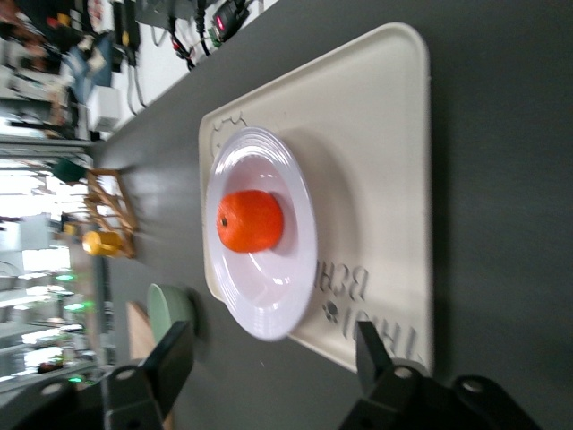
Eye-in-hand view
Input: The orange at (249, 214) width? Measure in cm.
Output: Roughly 6.9 centimeters
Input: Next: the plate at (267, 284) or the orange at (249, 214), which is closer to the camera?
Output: The orange
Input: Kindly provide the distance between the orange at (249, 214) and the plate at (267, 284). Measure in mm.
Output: Roughly 109 millimeters
